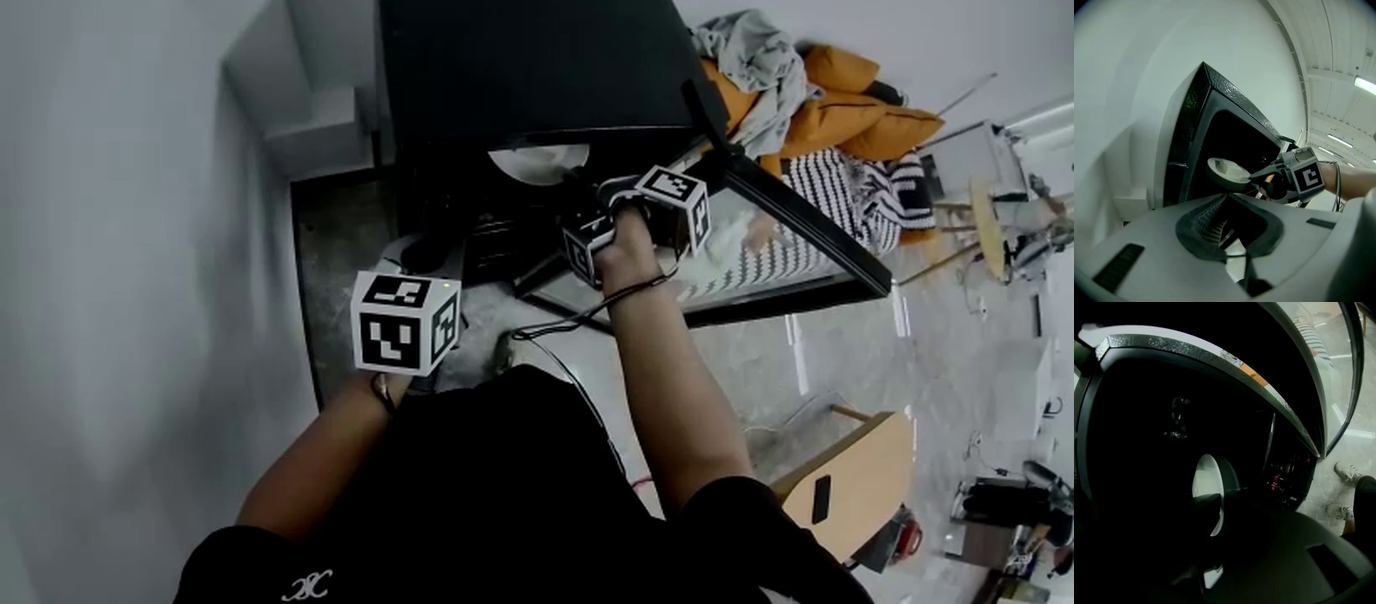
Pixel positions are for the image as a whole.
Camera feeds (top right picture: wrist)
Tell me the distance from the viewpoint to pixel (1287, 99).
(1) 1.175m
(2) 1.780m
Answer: 1
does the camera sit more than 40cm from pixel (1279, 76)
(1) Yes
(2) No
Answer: 1
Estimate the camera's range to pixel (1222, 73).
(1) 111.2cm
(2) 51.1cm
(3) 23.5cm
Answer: 2
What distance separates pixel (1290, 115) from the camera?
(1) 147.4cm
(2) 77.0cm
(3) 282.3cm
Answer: 1
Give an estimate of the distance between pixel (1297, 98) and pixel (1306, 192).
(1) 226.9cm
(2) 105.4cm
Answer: 1
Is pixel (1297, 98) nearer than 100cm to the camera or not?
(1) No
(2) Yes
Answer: 1
